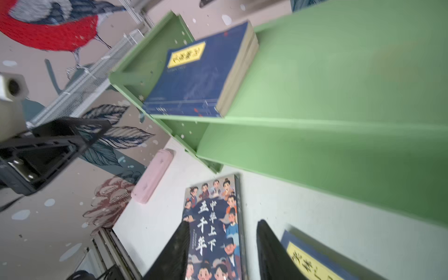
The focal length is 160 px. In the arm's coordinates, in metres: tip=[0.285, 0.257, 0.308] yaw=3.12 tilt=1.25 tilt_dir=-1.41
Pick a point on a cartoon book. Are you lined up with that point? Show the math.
Cartoon book: at (213, 230)
Where the gripper would land, going straight down: (238, 236)
Gap right in the picture ~ -0.171 m
Gap up in the picture ~ 0.071 m
Picture right, in the arm's axes = (cos(yaw), sin(yaw)) = (cos(3.12), sin(3.12)) = (-1.000, 0.022)
Picture up, in the arm's axes = (-sin(yaw), cos(yaw)) = (-0.022, -1.000)
Move = gap right * picture right + gap up * picture up = -0.171 * (-1.000, 0.022) + 0.071 * (-0.022, -1.000) = (0.169, -0.075) m
New position = tip + move = (0.285, 0.257) + (0.169, -0.075) = (0.454, 0.182) m
Length of the move = sqrt(0.169**2 + (-0.075)**2) = 0.185 m
Lined up (within 0.02 m)? 0.185 >= 0.02, so no
